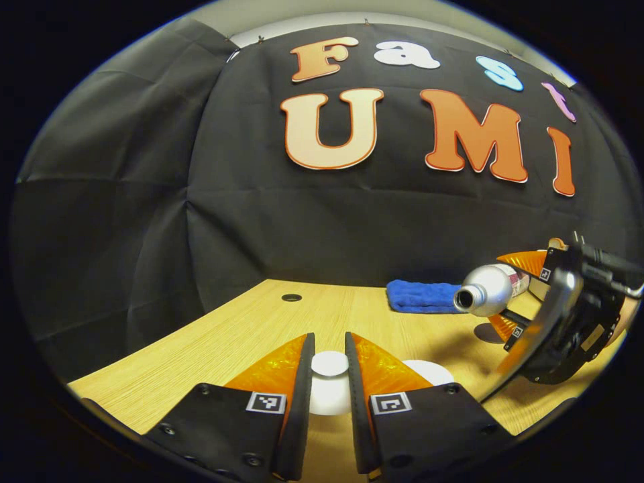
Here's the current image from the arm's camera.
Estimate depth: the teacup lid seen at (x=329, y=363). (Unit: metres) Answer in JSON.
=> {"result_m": 0.101}
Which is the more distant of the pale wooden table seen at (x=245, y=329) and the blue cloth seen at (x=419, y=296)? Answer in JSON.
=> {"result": "blue cloth"}
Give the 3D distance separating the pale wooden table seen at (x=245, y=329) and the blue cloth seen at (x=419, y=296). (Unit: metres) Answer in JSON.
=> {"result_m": 0.415}
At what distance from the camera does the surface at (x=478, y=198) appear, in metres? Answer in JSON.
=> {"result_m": 0.504}
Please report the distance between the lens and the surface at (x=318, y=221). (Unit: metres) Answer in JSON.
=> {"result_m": 0.642}
